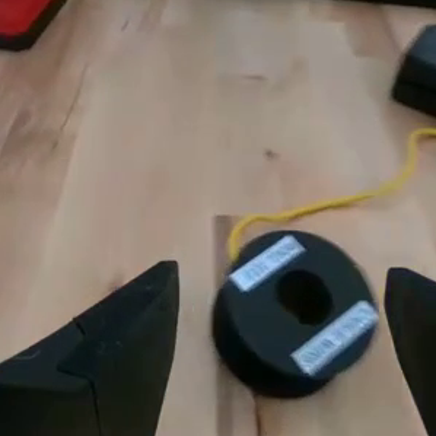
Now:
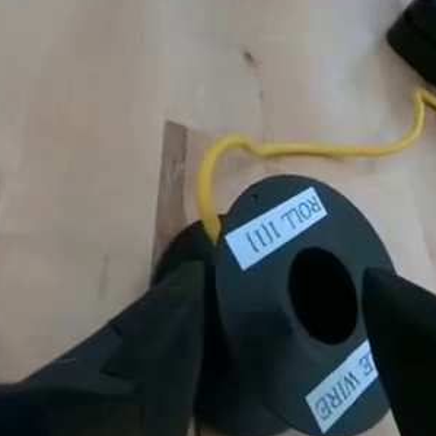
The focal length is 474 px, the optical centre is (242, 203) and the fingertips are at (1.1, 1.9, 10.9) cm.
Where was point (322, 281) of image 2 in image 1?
[309, 290]
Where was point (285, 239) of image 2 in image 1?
[271, 269]
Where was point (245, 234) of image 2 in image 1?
[244, 271]
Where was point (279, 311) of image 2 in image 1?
[270, 311]
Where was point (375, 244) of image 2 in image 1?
[344, 260]
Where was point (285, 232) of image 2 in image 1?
[271, 265]
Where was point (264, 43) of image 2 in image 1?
[282, 138]
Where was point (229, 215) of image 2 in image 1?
[235, 263]
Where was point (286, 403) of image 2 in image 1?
[276, 361]
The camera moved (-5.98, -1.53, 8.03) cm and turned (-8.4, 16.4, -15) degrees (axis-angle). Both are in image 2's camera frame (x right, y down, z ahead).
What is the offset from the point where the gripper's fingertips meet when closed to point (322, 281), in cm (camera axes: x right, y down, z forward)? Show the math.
Match in image 1: (309, 290)
Lens distortion: small
Corrected for the turn = (309, 290) rotated by (8.4, -16.4, 15) degrees = (158, 217)
Shift in x = 158 - 322 = -164 px
Pixels from centre = 158 - 242 = -84 px
Depth = (focal length * move right - pixels from centre * move ahead) / shift = (474 * (-5.98) - (-84) * 8.03) / (-164) = (-2834.52 - (-674.52)) / (-164) = -2160 / (-164) = 13.2 cm
Right of the camera = (x - centre x) * depth / focal length = (322 - 242) * 13.2 / 474 = 2.2 cm
Down from the camera = (y - centre y) * depth / focal length = (281 - 203) * 13.2 / 474 = 2.2 cm
From the fingertips = (right, down, depth) - fingertips = (2.2, 2.2, 13.2) - (1.1, 1.9, 10.9) = (1.1, 0.3, 2.3) cm
Would the fingertips close on that exact spot? no
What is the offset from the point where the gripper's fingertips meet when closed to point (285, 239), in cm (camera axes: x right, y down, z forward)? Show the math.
Match in image 1: (271, 269)
Lens distortion: small
Corrected for the turn = (271, 269) rotated by (8.4, -16.4, 15) degrees = (126, 188)
Shift in x = 126 - 285 = -159 px
Pixels from centre = 126 - 242 = -116 px
Depth = (focal length * move right - pixels from centre * move ahead) / shift = (474 * (-5.98) - (-116) * 8.03) / (-159) = (-2834.52 - (-931.48)) / (-159) = -1903.04 / (-159) = 12.0 cm
Right of the camera = (x - centre x) * depth / focal length = (285 - 242) * 12.0 / 474 = 1.1 cm
Down from the camera = (y - centre y) * depth / focal length = (239 - 203) * 12.0 / 474 = 0.9 cm
From the fingertips = (right, down, depth) - fingertips = (1.1, 0.9, 12.0) - (1.1, 1.9, 10.9) = (0.0, -1.0, 1.1) cm
Would the fingertips close on that exact spot? maybe
